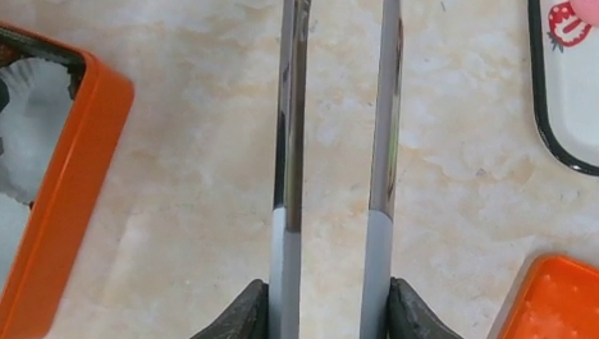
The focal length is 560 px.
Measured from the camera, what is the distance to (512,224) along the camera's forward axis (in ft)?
1.178

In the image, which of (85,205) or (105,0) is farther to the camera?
(105,0)

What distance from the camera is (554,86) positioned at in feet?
1.195

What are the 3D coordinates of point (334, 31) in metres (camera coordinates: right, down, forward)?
(0.025, -0.096, 0.393)

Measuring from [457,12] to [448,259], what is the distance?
0.559 feet

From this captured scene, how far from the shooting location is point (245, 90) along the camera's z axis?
0.397 metres

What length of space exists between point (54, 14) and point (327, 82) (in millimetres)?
205

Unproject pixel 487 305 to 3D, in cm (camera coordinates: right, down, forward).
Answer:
(12.5, 9.0, 35.4)

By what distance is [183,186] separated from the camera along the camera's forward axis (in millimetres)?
394

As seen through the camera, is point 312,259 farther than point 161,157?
No

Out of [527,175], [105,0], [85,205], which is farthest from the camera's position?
[105,0]

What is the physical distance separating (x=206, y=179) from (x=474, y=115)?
0.621 ft

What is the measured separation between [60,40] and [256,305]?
36.2 centimetres

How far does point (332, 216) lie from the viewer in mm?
376

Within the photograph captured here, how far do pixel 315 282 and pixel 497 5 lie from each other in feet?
0.746

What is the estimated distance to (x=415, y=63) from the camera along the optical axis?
15.08 inches

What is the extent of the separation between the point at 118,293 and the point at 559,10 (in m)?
0.360

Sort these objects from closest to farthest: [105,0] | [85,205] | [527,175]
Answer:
[527,175]
[85,205]
[105,0]

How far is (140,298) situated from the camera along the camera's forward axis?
38.7 cm

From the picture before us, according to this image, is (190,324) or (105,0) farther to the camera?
(105,0)

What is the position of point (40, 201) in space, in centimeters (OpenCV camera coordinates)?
(-15.7, 2.0, 34.8)

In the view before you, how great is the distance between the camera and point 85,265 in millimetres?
395

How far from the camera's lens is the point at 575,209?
13.96 inches
